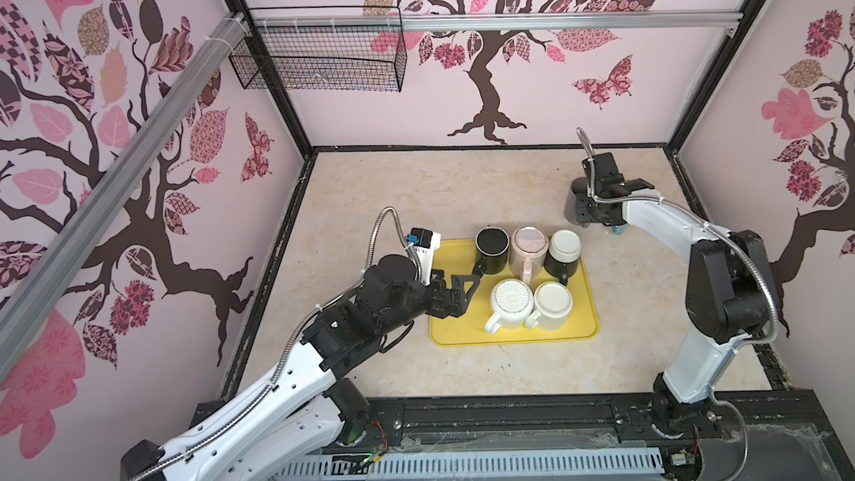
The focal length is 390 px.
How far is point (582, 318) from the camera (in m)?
0.886
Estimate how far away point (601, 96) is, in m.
1.167
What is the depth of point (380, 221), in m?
0.539
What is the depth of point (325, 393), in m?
0.652
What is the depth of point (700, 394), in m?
0.629
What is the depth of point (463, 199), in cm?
110.8
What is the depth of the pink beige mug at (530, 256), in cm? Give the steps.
Opposite edges: (530, 225), (530, 286)
Actual size ≈ 13.8 cm
Apparent size = 286 - 225 = 61 px
Distance = focal length × actual size / apparent size = 390 × 13.8 / 61 = 88.2 cm
